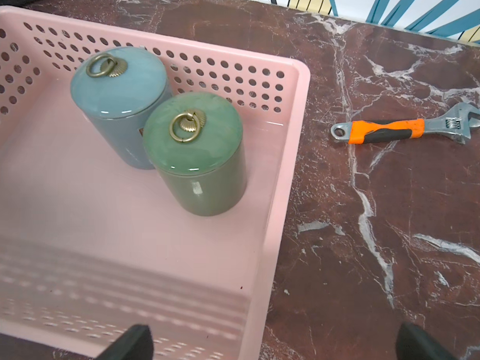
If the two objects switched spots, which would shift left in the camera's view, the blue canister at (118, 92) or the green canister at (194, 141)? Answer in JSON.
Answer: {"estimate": "the green canister"}
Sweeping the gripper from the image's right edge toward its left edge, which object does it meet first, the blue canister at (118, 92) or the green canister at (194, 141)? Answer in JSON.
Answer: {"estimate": "the green canister"}
